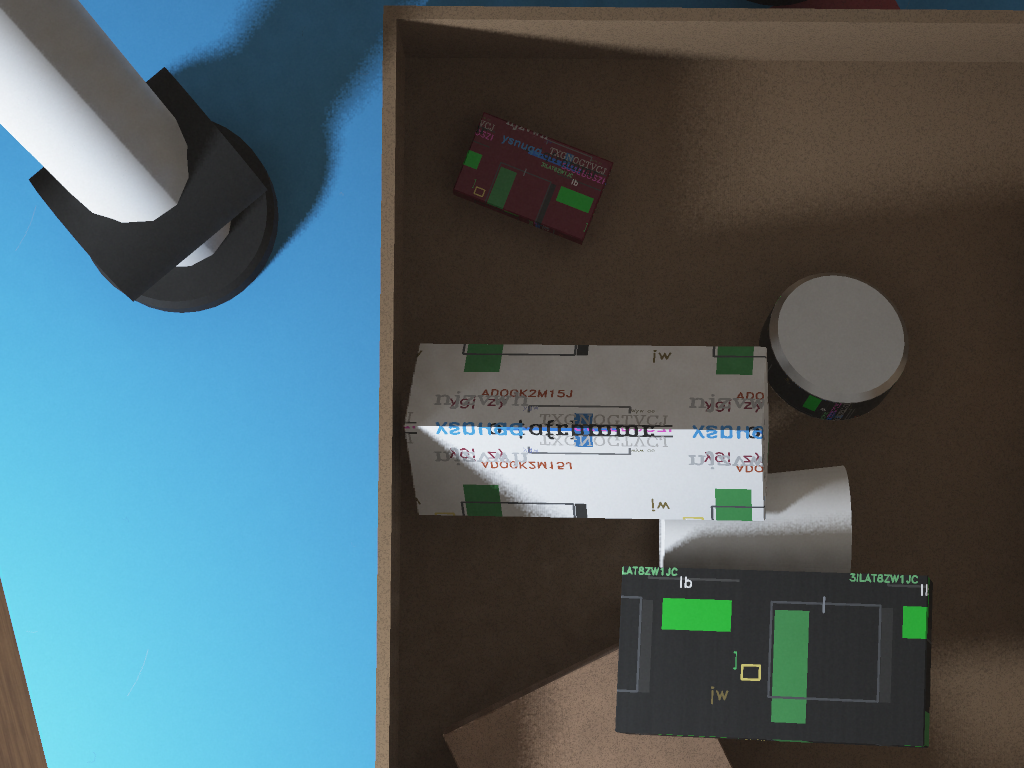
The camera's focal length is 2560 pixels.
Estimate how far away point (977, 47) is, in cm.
152.2
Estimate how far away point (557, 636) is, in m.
1.55
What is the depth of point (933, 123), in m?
1.57
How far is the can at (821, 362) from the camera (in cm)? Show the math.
Actual size ≈ 8.8 cm
Endpoints: (792, 407), (873, 286)
Size in the image = √((873 - 792)² + (407 - 286)²) = 146 px
Distance = focal length · actual size / size in the image = 2560 · 8.8 / 146 = 154.3 cm
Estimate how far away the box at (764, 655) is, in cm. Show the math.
Actual size ≈ 17.4 cm
Endpoints: (619, 651), (930, 661)
Size in the image = √((930 - 619)² + (661 - 651)²) = 311 px
Distance = focal length · actual size / size in the image = 2560 · 17.4 / 311 = 143.2 cm
